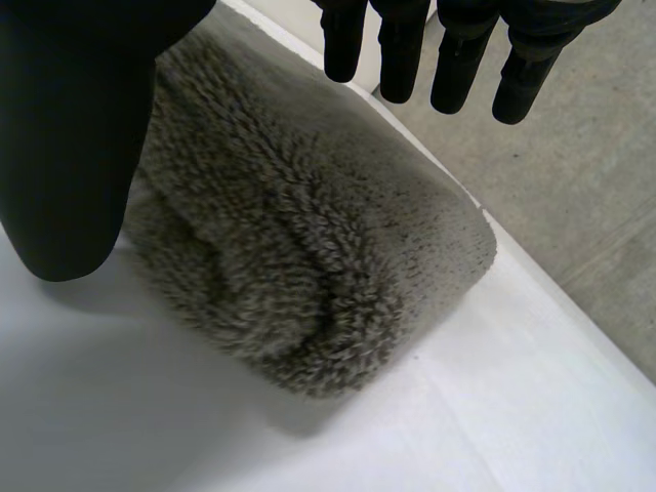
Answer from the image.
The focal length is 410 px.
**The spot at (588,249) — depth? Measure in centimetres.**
60.9 cm

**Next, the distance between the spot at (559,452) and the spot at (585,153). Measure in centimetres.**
57.5 cm

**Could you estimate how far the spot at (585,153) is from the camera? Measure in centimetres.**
62.9 cm

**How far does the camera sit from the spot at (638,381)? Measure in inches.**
18.5 in

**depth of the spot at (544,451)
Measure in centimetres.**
19.2 cm

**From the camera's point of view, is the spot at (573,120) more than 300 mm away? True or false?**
true

